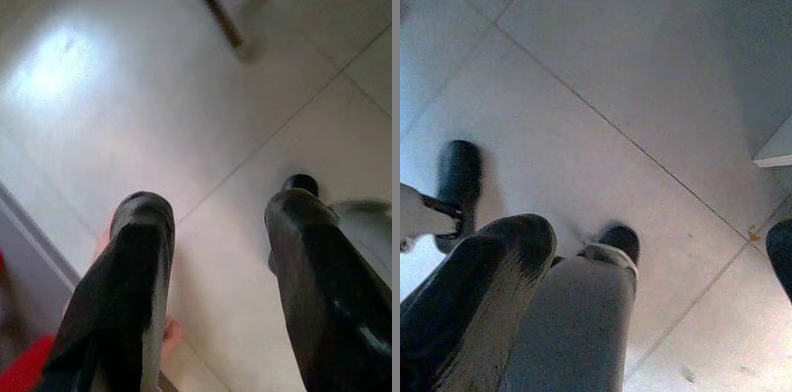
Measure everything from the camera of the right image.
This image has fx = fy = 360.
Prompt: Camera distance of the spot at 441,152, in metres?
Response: 0.621

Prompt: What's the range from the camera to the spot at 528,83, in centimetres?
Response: 59.6

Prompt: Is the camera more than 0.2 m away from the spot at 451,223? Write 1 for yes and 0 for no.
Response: 1

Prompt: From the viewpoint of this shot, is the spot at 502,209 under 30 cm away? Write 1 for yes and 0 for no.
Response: 0

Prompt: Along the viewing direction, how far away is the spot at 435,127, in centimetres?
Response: 62.0

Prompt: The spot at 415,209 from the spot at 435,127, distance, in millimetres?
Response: 216

